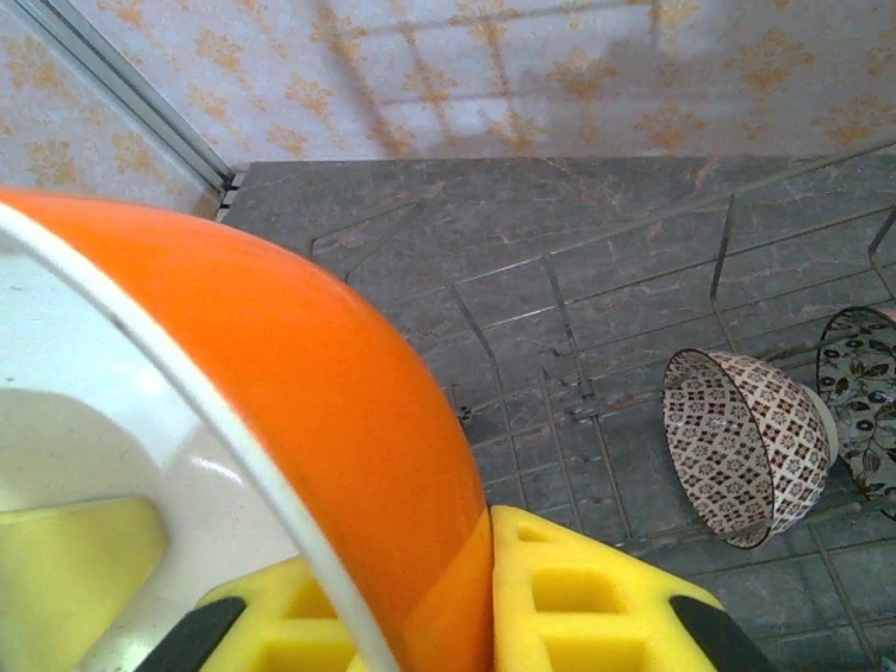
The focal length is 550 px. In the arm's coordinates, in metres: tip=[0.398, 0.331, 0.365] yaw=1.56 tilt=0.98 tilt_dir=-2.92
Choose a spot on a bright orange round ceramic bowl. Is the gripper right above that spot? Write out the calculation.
Bright orange round ceramic bowl: pixel (338, 422)
Spot straight below the gripper: (455, 537)
Error right in the picture: about 0.002 m
Error up in the picture: about 0.006 m
Picture right, in the arm's axes = (cos(yaw), sin(yaw)) = (cos(1.56), sin(1.56)) = (0.011, 1.000)
Picture up, in the arm's axes = (-sin(yaw), cos(yaw)) = (-1.000, 0.011)
Move = error right * picture right + error up * picture up = 0.002 * (0.011, 1.000) + 0.006 * (-1.000, 0.011) = (-0.006, 0.002) m
Goal = tip + move = (0.398, 0.331) + (-0.006, 0.002) = (0.392, 0.333) m
Length of the move = sqrt((-0.006)^2 + 0.002^2) = 0.006 m
Lined up (within 0.02 m)? 0.006 < 0.02, so yes
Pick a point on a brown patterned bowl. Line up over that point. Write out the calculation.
Brown patterned bowl: pixel (742, 448)
Spot straight below the gripper: (455, 537)
Error right in the picture: about 0.097 m
Error up in the picture: about 0.087 m
Picture right, in the arm's axes = (cos(yaw), sin(yaw)) = (cos(1.56), sin(1.56)) = (0.011, 1.000)
Picture up, in the arm's axes = (-sin(yaw), cos(yaw)) = (-1.000, 0.011)
Move = error right * picture right + error up * picture up = 0.097 * (0.011, 1.000) + 0.087 * (-1.000, 0.011) = (-0.086, 0.098) m
Goal = tip + move = (0.398, 0.331) + (-0.086, 0.098) = (0.312, 0.429) m
Length of the move = sqrt((-0.086)^2 + 0.098^2) = 0.130 m
Lined up to begin with (within 0.02 m)? 0.130 >= 0.02, so no
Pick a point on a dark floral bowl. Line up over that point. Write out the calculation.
Dark floral bowl: pixel (861, 406)
Spot straight below the gripper: (455, 537)
Error right in the picture: about 0.169 m
Error up in the picture: about 0.105 m
Picture right, in the arm's axes = (cos(yaw), sin(yaw)) = (cos(1.56), sin(1.56)) = (0.011, 1.000)
Picture up, in the arm's axes = (-sin(yaw), cos(yaw)) = (-1.000, 0.011)
Move = error right * picture right + error up * picture up = 0.169 * (0.011, 1.000) + 0.105 * (-1.000, 0.011) = (-0.103, 0.170) m
Goal = tip + move = (0.398, 0.331) + (-0.103, 0.170) = (0.295, 0.501) m
Length of the move = sqrt((-0.103)^2 + 0.170^2) = 0.199 m
Lined up to begin with (within 0.02 m)? 0.199 >= 0.02, so no
